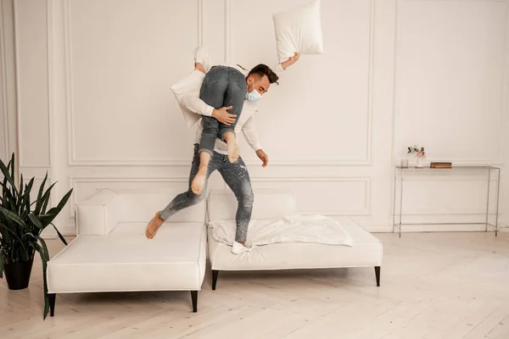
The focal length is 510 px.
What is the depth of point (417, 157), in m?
5.45
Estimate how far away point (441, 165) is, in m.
5.33
